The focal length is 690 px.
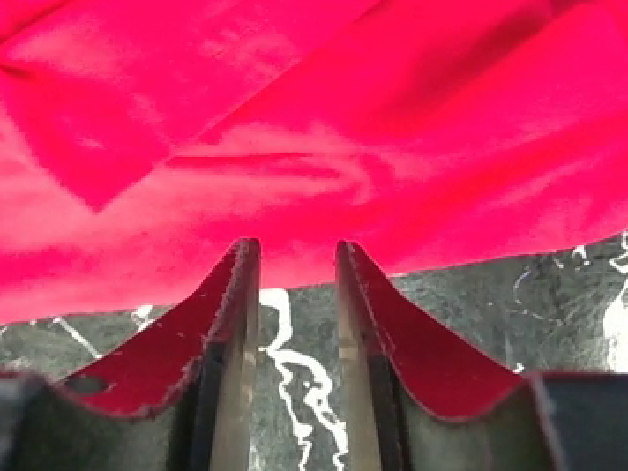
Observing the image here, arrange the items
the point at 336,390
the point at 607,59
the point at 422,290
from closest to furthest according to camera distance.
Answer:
1. the point at 607,59
2. the point at 422,290
3. the point at 336,390

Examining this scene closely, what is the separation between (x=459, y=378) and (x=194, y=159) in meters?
0.146

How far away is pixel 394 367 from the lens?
8.5 cm

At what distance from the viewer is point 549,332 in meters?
0.256

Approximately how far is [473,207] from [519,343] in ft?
0.232

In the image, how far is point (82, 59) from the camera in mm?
184

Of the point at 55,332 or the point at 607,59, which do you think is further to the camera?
the point at 55,332

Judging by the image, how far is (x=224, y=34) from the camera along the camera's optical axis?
182mm

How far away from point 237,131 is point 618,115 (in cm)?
10.5

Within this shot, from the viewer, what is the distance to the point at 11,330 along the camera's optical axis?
259 millimetres

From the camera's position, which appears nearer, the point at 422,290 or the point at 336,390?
the point at 422,290

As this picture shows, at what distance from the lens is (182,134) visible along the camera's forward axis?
196mm

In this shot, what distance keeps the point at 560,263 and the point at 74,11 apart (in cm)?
17.5

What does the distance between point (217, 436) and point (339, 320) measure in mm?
63

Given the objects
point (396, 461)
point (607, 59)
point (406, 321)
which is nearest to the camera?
point (396, 461)

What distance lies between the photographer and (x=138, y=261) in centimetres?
23.8

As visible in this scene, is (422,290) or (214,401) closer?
(214,401)

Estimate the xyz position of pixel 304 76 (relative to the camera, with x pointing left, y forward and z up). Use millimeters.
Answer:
(3, 187, 44)

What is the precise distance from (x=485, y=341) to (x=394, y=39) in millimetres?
126

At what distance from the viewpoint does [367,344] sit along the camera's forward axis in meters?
0.102

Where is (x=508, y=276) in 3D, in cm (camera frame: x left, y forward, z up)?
(-6.8, 24.4, -1.4)

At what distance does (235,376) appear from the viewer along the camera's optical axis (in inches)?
4.68

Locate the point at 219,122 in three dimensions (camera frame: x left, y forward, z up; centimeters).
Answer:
(2.7, 19.6, 3.2)
